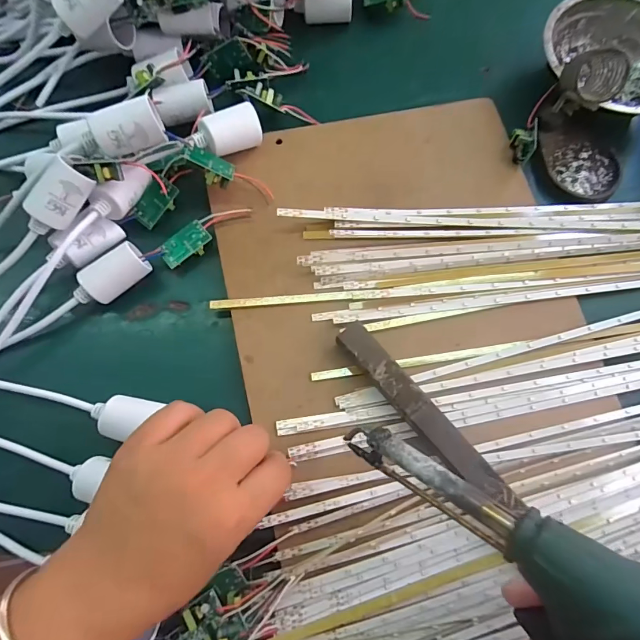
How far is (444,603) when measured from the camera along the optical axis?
239 millimetres

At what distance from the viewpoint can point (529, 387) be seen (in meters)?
0.28

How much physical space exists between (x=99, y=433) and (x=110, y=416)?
12 mm

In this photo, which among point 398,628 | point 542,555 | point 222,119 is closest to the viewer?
point 542,555

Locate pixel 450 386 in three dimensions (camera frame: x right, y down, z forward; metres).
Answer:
(0.094, 0.049, 0.281)

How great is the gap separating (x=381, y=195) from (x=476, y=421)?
0.633 feet

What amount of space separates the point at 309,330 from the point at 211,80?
24.0cm

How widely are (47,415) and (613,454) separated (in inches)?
15.47

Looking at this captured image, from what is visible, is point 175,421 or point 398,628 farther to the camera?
point 398,628

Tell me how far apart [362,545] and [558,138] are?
1.194 ft

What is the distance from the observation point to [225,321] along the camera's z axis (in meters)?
0.31

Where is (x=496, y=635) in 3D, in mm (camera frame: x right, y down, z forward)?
(112, 201, 235)

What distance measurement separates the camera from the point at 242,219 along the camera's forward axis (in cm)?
32.3

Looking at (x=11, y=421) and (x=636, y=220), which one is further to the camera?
(x=636, y=220)

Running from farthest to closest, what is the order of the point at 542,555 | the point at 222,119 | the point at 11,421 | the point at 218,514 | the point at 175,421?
the point at 222,119 → the point at 11,421 → the point at 175,421 → the point at 218,514 → the point at 542,555

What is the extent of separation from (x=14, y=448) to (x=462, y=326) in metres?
0.33

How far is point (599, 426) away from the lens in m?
0.27

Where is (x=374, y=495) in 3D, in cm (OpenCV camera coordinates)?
(3.7, 11.8, 25.7)

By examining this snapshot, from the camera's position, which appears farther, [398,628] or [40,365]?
[40,365]

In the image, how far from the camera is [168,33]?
347mm

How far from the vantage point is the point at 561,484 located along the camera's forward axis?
261 millimetres

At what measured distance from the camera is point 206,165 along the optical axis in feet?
1.00

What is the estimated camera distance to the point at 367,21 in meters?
0.40
